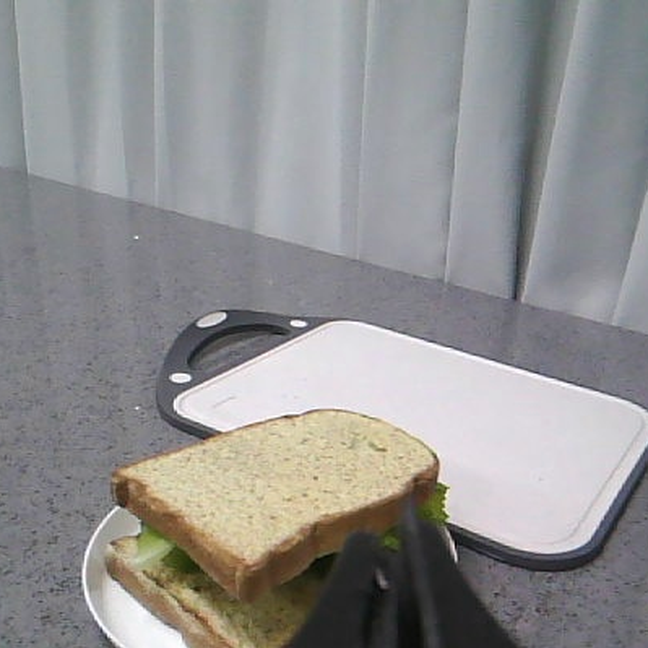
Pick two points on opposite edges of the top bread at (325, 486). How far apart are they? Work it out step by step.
Real span ≈ 13.8 cm
Edge pixels: (171, 538), (433, 451)
Span in pixels = sqrt((433 - 171)^2 + (538 - 451)^2) = 276 px
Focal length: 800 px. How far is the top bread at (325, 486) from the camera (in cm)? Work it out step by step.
Distance from the camera = focal length * real span / span in pixels = 800 * 13.8 / 276 = 40.0 cm
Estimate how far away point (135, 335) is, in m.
0.69
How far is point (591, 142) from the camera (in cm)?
76.9
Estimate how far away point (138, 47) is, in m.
1.00
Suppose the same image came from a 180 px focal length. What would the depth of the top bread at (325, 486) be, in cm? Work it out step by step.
Distance from the camera = focal length * real span / span in pixels = 180 * 13.8 / 276 = 9.0 cm
